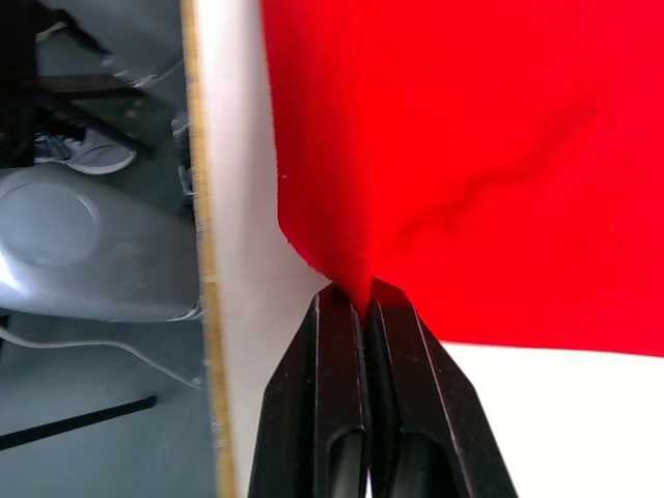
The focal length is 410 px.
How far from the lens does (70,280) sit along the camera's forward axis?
0.276 meters

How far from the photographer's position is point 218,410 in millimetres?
114

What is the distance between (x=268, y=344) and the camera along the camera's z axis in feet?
0.379

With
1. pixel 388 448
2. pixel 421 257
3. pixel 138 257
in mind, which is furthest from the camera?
pixel 138 257

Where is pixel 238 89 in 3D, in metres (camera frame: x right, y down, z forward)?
(-0.032, -0.053, 0.138)

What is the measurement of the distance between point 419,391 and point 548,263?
0.268 feet

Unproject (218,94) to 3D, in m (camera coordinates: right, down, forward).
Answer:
(-0.039, -0.052, 0.138)

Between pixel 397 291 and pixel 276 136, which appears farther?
pixel 276 136

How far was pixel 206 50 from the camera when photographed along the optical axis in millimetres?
143

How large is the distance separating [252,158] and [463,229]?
68 millimetres

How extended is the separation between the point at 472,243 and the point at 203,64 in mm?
109

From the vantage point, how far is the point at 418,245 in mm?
114

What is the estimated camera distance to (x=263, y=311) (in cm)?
11.8

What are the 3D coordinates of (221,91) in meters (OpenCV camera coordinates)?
(-0.038, -0.053, 0.139)

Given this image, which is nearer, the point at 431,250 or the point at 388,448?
the point at 388,448

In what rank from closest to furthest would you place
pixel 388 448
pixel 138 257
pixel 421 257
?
1. pixel 388 448
2. pixel 421 257
3. pixel 138 257

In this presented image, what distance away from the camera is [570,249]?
12.5cm

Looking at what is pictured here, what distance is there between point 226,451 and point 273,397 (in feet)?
0.202

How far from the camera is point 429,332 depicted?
7.1 cm

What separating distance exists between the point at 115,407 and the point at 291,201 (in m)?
0.911

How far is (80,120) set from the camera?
0.803 metres

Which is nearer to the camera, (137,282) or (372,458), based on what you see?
(372,458)

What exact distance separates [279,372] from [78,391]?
98.7cm
